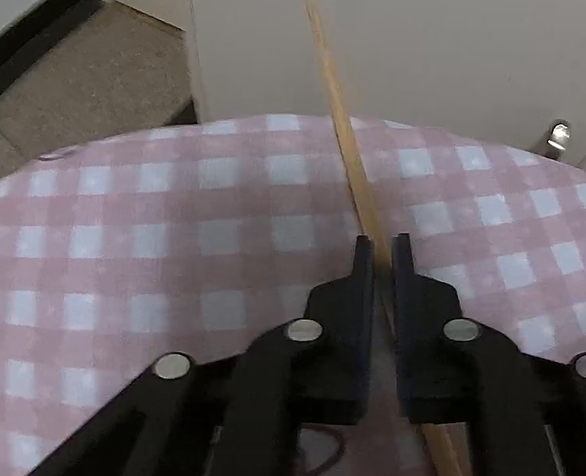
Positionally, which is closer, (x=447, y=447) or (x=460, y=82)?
(x=447, y=447)

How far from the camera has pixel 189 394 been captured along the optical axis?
7.4 centimetres

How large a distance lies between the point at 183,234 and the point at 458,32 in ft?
0.713

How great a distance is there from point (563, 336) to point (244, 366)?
10.5 cm

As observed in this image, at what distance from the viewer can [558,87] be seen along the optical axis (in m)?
0.227

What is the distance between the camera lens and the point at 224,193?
0.141 metres

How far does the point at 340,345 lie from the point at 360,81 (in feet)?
0.914

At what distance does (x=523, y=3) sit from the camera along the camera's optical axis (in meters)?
0.194

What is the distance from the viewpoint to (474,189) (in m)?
0.143

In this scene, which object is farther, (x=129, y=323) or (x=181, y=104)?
(x=181, y=104)

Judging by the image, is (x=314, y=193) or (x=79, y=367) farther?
(x=314, y=193)

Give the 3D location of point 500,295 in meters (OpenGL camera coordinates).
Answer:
(0.065, -0.021, -0.126)

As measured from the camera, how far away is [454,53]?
25.1cm

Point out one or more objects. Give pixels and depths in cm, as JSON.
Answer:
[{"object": "pink checked tablecloth", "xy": [103, 268], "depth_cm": 12.9}, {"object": "wooden chopstick", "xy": [341, 125], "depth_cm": 15.4}]

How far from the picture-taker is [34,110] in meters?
1.033

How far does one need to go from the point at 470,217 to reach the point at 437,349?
72 mm

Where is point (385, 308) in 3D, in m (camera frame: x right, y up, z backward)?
(0.027, -0.022, -0.125)

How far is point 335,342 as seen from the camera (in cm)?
8.6
